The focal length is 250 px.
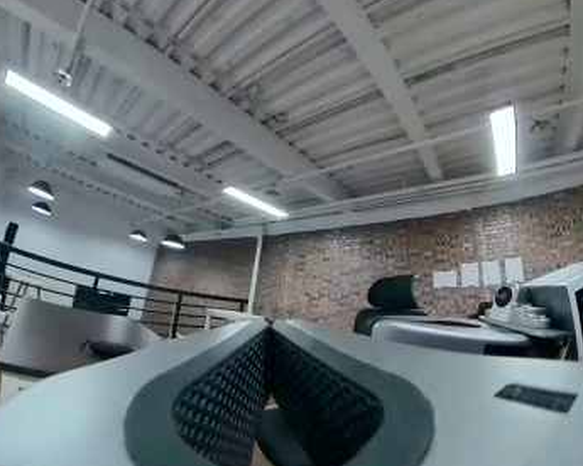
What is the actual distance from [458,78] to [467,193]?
6.314 feet

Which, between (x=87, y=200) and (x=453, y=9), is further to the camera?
(x=87, y=200)

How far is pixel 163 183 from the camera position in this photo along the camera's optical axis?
405.2 cm

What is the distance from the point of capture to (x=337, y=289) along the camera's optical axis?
4.29 metres

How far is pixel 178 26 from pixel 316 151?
2.28 m

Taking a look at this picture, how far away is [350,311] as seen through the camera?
4.03 meters

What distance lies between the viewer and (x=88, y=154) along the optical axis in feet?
12.71

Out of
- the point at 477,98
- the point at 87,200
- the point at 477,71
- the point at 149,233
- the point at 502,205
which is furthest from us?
the point at 149,233

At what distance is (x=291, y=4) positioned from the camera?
4.549 ft

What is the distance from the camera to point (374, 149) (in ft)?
10.38

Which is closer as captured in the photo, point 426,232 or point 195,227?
point 426,232

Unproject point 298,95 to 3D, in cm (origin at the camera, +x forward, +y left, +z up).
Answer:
(233.9, -8.3, 139.0)

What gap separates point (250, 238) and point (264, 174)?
205.3 centimetres

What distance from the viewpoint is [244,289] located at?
18.054 ft

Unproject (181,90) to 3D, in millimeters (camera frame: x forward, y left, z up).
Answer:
(1976, 1010, 1296)

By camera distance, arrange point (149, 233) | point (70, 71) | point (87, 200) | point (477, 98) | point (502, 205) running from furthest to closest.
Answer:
point (149, 233)
point (87, 200)
point (502, 205)
point (477, 98)
point (70, 71)

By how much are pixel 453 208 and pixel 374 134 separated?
166.6 cm

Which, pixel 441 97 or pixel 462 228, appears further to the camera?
pixel 462 228

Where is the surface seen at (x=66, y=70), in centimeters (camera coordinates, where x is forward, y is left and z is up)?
(141.8, 192.0, 132.4)

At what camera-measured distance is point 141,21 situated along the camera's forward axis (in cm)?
142.3

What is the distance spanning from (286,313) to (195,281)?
3024 millimetres

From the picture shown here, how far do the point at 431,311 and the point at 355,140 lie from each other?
2517 millimetres

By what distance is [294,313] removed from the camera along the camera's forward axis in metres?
4.68
